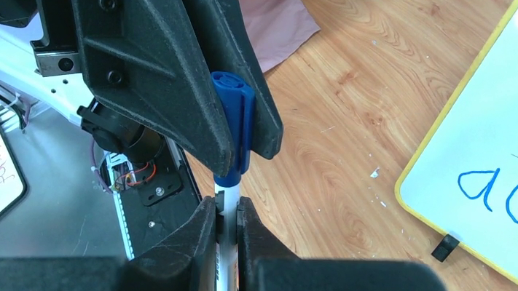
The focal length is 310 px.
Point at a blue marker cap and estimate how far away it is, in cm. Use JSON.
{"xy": [237, 94], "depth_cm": 9.9}
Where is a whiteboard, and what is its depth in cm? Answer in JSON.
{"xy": [475, 187], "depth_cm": 29.5}
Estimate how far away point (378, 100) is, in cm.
45.3
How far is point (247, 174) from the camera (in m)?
0.463
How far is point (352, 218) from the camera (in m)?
0.391
